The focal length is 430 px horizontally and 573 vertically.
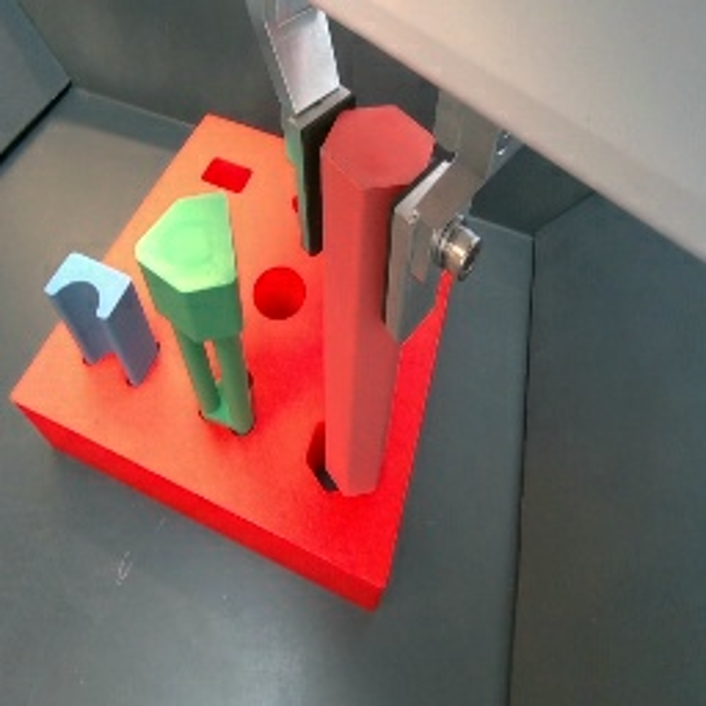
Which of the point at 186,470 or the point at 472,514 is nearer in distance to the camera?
the point at 186,470

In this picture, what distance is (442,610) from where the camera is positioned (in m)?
0.26

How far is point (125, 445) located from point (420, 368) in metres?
0.18

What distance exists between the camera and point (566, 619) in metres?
0.23

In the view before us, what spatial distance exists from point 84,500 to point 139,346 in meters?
0.09

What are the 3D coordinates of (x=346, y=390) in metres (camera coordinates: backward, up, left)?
(-0.182, -0.012, 0.000)

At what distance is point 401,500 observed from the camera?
0.773 feet

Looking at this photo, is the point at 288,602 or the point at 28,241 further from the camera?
the point at 28,241

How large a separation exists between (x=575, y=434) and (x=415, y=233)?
21.8 centimetres

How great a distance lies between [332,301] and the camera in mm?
162

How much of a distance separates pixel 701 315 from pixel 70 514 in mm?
399

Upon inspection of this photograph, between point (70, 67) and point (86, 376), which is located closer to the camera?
point (86, 376)

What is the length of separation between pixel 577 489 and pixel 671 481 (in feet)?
0.16

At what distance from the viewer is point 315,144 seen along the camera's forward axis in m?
0.14

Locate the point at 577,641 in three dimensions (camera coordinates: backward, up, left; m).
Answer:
(-0.225, -0.114, -0.123)

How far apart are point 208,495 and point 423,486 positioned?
141 mm

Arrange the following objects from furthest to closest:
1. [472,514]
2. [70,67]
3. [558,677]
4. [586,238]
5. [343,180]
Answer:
[70,67], [586,238], [472,514], [558,677], [343,180]

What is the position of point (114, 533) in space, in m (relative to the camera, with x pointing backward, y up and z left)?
(-0.267, -0.085, 0.144)

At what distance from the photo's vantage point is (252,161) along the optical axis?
34.8 cm

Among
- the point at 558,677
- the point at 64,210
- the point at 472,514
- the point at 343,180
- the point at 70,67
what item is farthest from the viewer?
the point at 70,67

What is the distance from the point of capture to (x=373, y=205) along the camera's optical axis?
4.89 inches

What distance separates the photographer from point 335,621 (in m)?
0.25

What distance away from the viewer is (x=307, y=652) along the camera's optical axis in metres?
0.24
